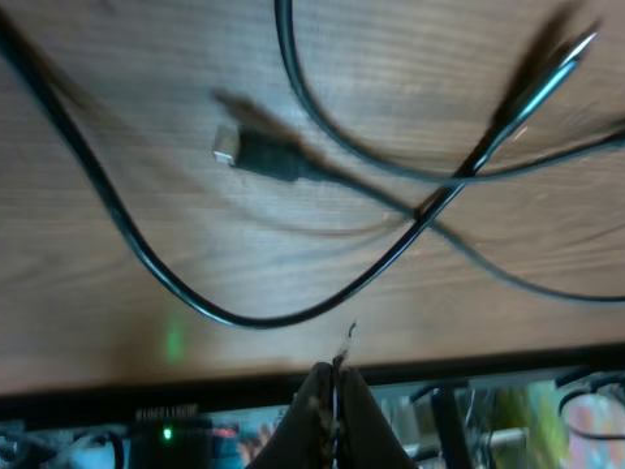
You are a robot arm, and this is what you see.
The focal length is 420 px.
Question: Say whether the point at (294, 226) is located less than 100 mm from the camera that shot this. Return a boolean.
Answer: False

Question: Depth of the point at (34, 261) from the viewer in millimetres?
Answer: 183 mm.

Question: Is the gap between the camera and the point at (231, 133) smaller than 50 mm? Return a boolean.
Answer: False

Question: Distance, the point at (274, 211) to the point at (525, 280) in millimetres?
Answer: 177 mm.

Question: From the camera, how far is the point at (25, 136) in millimetres?
Answer: 127 mm.

